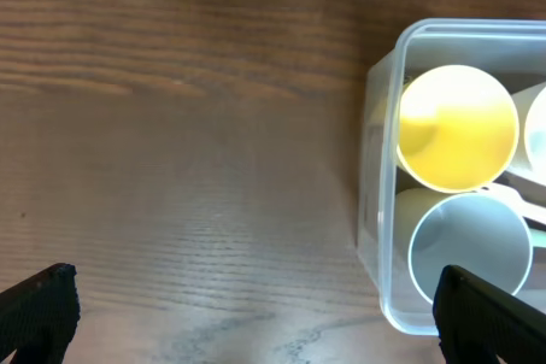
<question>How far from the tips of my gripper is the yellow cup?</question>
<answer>21.5cm</answer>
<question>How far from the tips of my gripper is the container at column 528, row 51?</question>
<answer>25.1cm</answer>
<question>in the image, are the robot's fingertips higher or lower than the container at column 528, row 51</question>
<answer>lower</answer>
